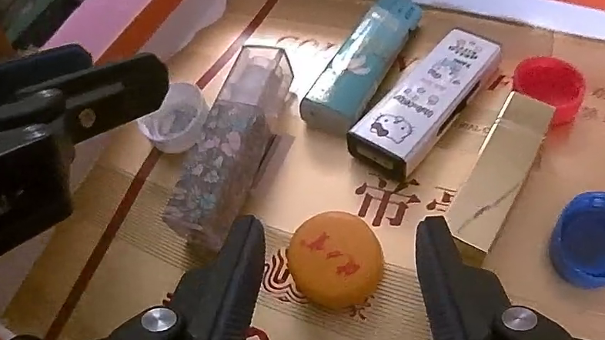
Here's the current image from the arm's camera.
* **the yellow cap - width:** 30 millimetres
